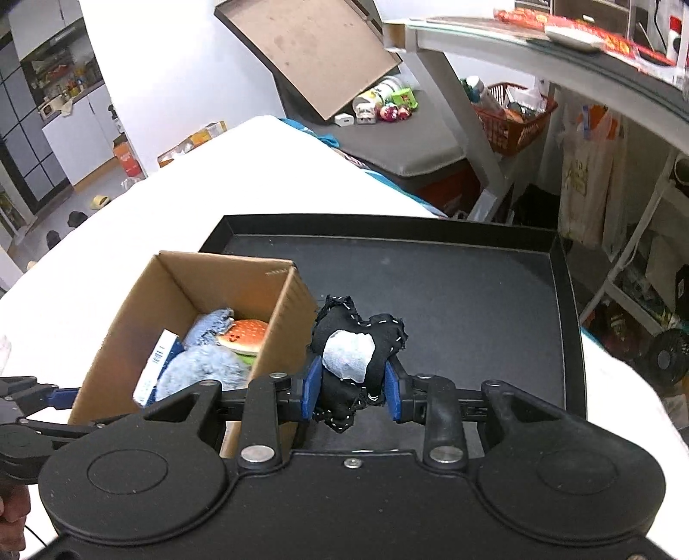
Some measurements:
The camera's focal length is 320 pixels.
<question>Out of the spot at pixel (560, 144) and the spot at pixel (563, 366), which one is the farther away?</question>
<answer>spot at pixel (560, 144)</answer>
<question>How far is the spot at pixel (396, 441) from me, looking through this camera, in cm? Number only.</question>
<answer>22.6</answer>
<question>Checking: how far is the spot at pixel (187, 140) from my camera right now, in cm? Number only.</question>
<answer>121.4</answer>
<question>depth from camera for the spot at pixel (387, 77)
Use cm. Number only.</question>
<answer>70.3</answer>
